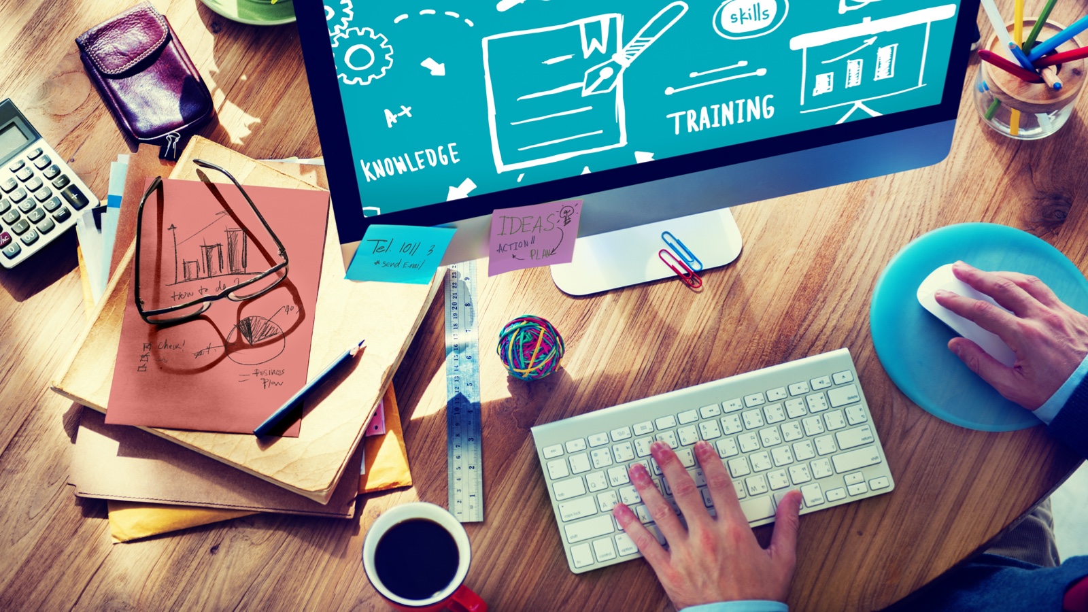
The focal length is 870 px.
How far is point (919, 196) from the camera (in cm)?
81.9
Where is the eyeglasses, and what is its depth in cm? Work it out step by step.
Location: (207, 300)
Edges: (135, 290), (281, 242)
Size in the image = sqrt((281 - 135)**2 + (290 - 242)**2) = 154 px
True size ~ 13.1 cm
Distance from the camera = focal length * true size / size in the image = 870 * 13.1 / 154 = 74.0 cm
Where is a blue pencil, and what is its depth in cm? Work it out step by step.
Location: (304, 391)
Edges: (255, 434), (364, 340)
Size in the image = sqrt((364 - 255)**2 + (434 - 340)**2) = 144 px
True size ~ 11.8 cm
Distance from the camera = focal length * true size / size in the image = 870 * 11.8 / 144 = 71.3 cm
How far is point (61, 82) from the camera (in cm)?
81.6
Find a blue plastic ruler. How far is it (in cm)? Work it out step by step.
Location: (464, 394)
Edges: (460, 264), (466, 521)
Size in the image = sqrt((466 - 460)**2 + (521 - 264)**2) = 257 px
True size ~ 22.6 cm
Distance from the camera = focal length * true size / size in the image = 870 * 22.6 / 257 = 76.5 cm
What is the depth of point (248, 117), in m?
0.82
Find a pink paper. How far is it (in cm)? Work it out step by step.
Location: (228, 333)
Edges: (175, 427), (264, 188)
Size in the image = sqrt((264 - 175)**2 + (427 - 188)**2) = 255 px
True size ~ 21.7 cm
Distance from the camera = focal length * true size / size in the image = 870 * 21.7 / 255 = 74.0 cm
